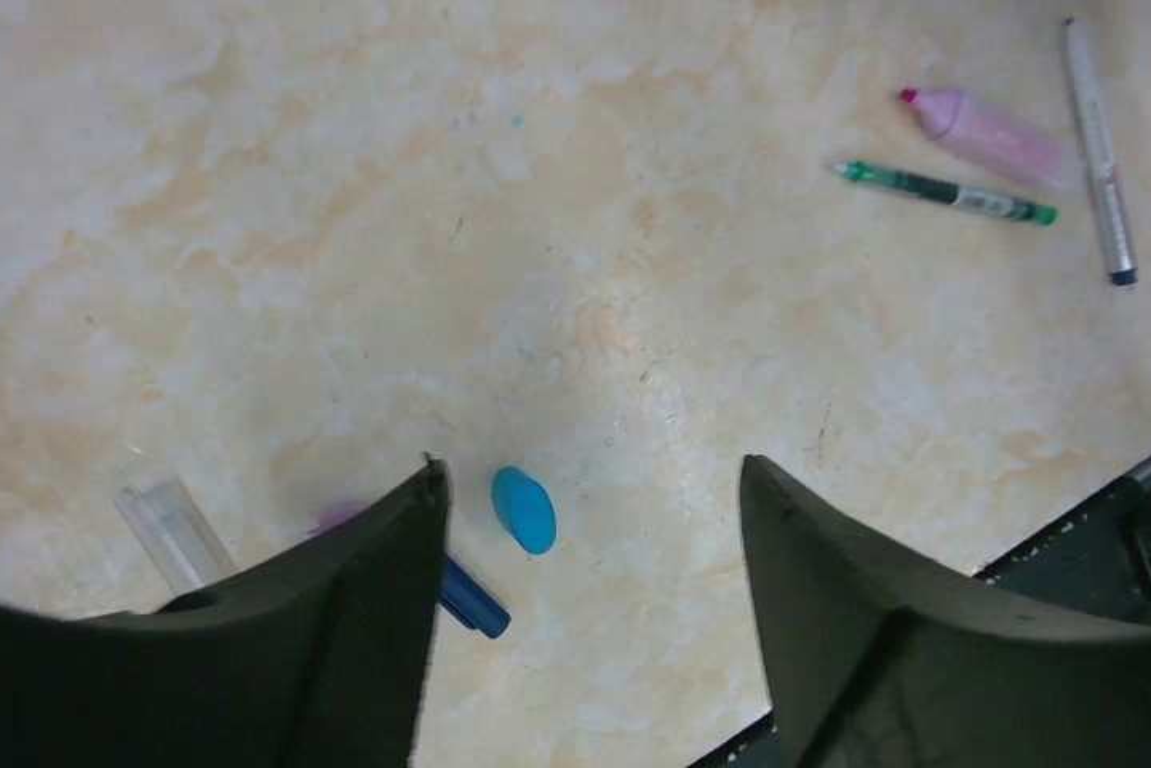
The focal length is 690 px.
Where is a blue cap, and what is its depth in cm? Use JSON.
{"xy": [525, 511], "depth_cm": 22.6}
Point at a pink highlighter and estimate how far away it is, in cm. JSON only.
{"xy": [967, 124], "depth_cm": 30.1}
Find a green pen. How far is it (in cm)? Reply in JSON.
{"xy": [971, 199], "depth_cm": 30.8}
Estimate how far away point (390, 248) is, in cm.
24.4
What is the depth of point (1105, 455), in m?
0.34
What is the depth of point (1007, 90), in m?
0.33
